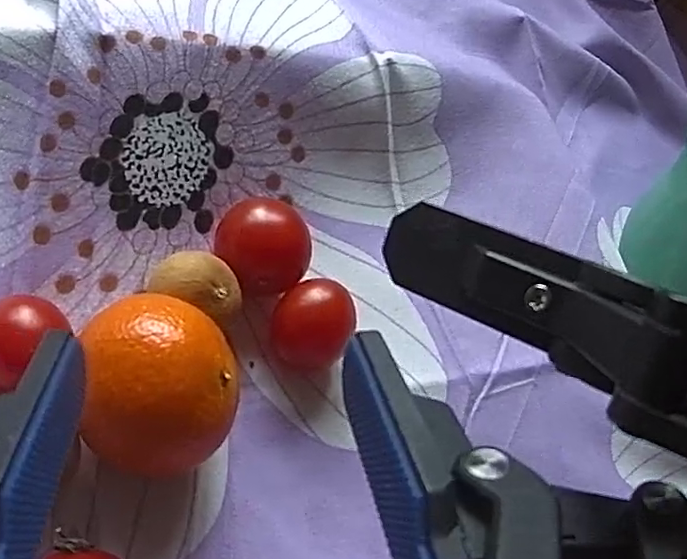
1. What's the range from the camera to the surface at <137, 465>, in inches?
5.2 in
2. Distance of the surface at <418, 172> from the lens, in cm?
24.1 cm
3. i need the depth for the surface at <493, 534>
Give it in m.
0.072 m
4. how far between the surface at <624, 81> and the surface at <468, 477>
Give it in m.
0.395 m
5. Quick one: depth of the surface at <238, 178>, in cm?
20.3 cm
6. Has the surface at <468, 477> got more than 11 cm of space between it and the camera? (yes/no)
no
